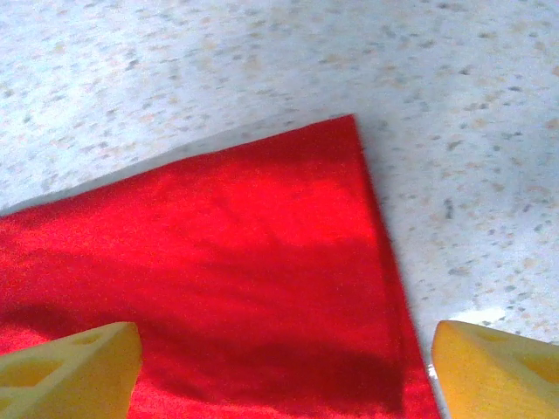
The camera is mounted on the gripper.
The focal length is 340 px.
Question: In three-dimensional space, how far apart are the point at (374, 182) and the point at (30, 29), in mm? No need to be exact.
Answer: 185 mm

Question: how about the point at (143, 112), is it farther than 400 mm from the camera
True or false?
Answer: False

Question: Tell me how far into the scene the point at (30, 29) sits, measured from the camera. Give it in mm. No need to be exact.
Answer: 170 mm

